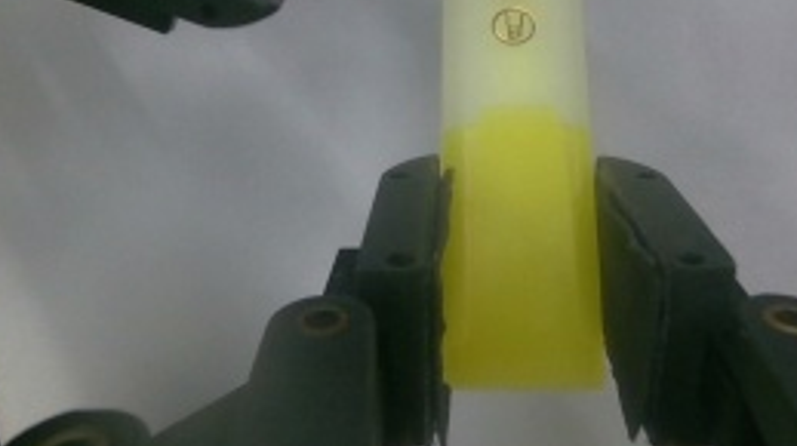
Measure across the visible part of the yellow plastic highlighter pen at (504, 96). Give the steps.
True size ≈ 1.9 cm
Edges: (444, 96), (586, 96)
Apparent size = 586 - 444 = 142 px
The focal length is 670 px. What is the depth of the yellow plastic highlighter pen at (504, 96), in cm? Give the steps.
Depth = focal length * true size / apparent size = 670 * 1.9 / 142 = 9.0 cm
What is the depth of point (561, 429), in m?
0.14
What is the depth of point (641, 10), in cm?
17.6
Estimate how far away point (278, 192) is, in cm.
17.6
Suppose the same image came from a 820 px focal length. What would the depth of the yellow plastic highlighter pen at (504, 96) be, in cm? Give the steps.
Depth = focal length * true size / apparent size = 820 * 1.9 / 142 = 11.0 cm
